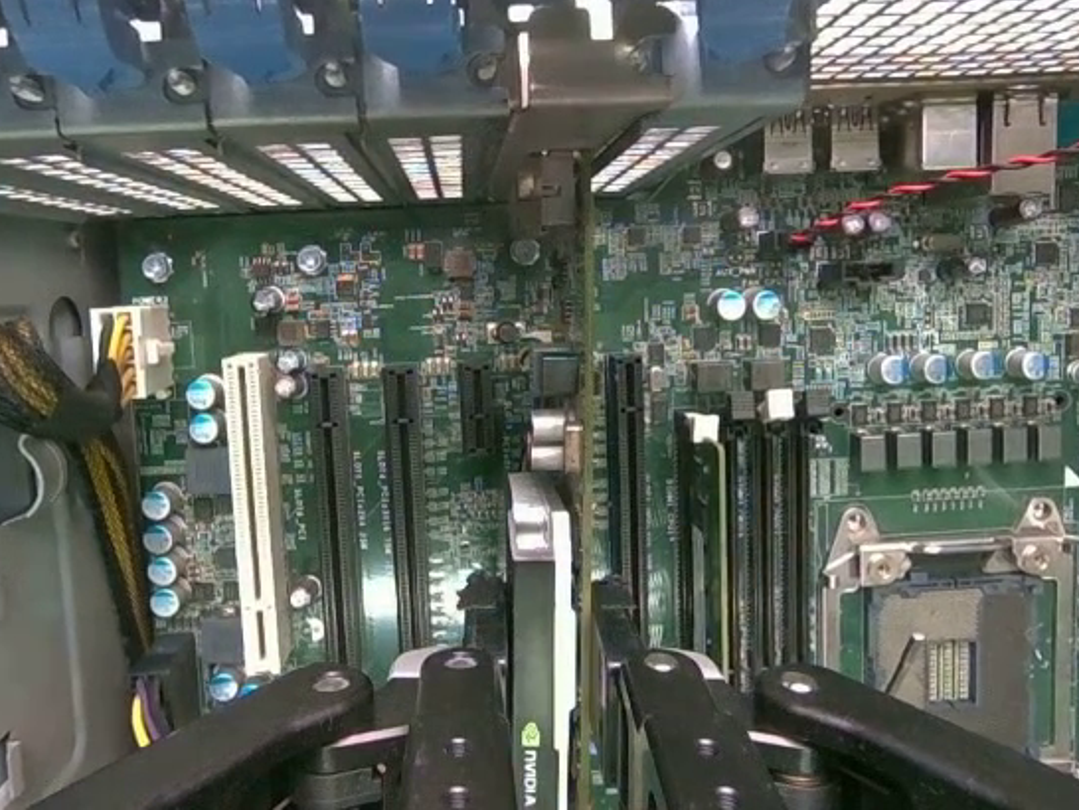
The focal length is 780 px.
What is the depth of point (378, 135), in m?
0.12
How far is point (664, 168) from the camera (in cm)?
16.9
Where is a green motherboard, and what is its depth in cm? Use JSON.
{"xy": [447, 285], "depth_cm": 21.6}
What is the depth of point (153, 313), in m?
0.20
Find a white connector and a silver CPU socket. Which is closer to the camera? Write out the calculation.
White connector: at (253, 516), depth: about 20.5 cm
Silver CPU socket: at (949, 621), depth: about 22.7 cm
Compare the depths: 20.5 < 22.7
Closer to the camera: white connector
